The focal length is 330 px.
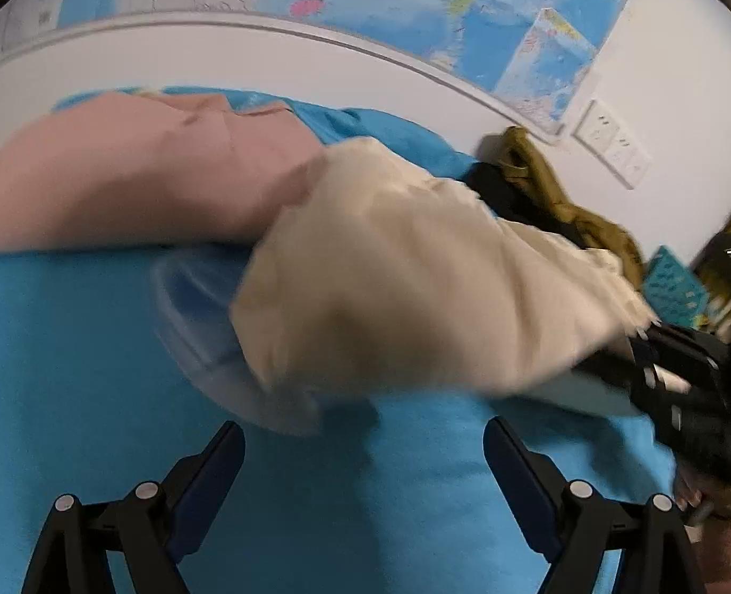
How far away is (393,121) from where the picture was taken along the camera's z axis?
1.291 ft

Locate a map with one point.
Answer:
(468,16)

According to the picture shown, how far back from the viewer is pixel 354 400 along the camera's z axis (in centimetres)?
15.7

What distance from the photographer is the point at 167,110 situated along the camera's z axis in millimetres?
246

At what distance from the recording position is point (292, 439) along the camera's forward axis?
0.131m

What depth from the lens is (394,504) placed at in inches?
4.95

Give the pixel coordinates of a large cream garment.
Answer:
(389, 287)

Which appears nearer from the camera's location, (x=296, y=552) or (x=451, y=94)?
(x=296, y=552)

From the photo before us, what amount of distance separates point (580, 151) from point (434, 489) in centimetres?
58.9

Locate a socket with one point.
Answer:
[616,145]

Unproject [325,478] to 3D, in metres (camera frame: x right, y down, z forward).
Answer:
(-0.017, 0.078, 0.124)

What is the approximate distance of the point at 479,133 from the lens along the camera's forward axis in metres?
0.425

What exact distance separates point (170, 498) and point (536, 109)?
572 millimetres

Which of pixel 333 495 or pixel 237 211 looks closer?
pixel 333 495

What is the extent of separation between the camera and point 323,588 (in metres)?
0.089

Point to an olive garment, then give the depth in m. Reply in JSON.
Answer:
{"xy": [574, 208], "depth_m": 0.428}

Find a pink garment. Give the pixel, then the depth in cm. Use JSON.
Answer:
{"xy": [122, 170], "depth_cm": 14.1}

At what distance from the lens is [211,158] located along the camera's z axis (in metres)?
0.195

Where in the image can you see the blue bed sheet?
[69, 393]

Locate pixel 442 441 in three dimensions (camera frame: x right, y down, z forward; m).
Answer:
(0.042, 0.076, 0.158)

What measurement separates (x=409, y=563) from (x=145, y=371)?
0.149m

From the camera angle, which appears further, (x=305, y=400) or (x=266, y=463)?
(x=305, y=400)

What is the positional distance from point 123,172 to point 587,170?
668 millimetres
